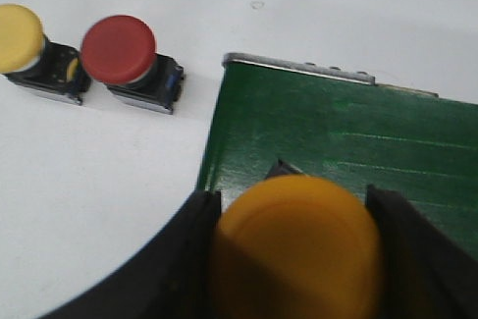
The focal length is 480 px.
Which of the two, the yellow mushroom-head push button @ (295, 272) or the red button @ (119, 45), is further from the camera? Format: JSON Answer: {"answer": "red button"}
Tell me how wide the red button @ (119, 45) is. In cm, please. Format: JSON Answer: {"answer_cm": 3.7}
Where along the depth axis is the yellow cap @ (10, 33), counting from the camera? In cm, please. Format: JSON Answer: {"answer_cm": 24.8}
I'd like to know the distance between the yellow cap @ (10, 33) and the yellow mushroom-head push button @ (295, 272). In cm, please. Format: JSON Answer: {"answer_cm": 21.9}
